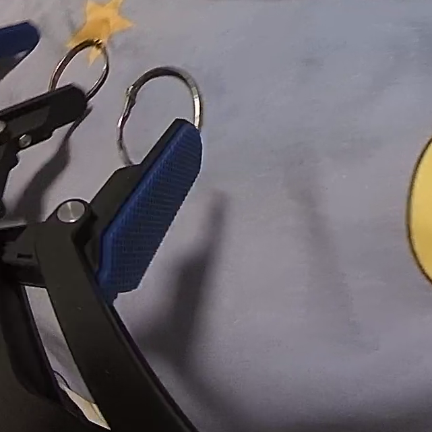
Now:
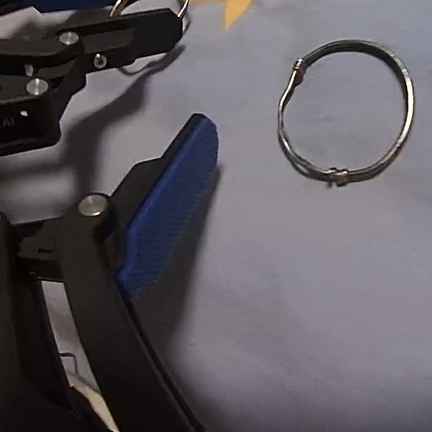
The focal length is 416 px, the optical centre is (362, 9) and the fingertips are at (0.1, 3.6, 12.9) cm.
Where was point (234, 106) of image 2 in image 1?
[96, 131]
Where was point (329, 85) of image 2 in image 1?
[152, 105]
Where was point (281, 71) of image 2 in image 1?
[122, 98]
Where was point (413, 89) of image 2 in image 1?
[200, 105]
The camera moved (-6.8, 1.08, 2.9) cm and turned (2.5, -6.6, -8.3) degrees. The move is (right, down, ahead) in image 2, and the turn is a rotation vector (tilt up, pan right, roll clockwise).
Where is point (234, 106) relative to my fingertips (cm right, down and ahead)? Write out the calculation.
In image 1: (96, 131)
Lens distortion: too large to triangulate
Estimated depth ≈ 14.0 cm
Right of the camera ≈ -4.5 cm
Down from the camera ≈ 3.4 cm
From the fingertips = (right, down, depth) - fingertips = (-4.5, 3.4, 14.0) - (0.1, 3.6, 12.9) = (-4.6, -0.2, 1.1) cm
Is that point where the fingertips would close? maybe
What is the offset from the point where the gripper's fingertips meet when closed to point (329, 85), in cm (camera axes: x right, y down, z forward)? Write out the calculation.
In image 1: (152, 105)
Lens distortion: too large to triangulate
Estimated depth ≈ 14.0 cm
Right of the camera = (x - centre x) · depth / focal length = (329 - 362) · 14.0 / 416 = -1.1 cm
Down from the camera = (y - centre y) · depth / focal length = (85 - 9) · 14.0 / 416 = 2.6 cm
From the fingertips = (right, down, depth) - fingertips = (-1.1, 2.6, 14.0) - (0.1, 3.6, 12.9) = (-1.2, -1.0, 1.1) cm
Is that point where the fingertips would close? maybe
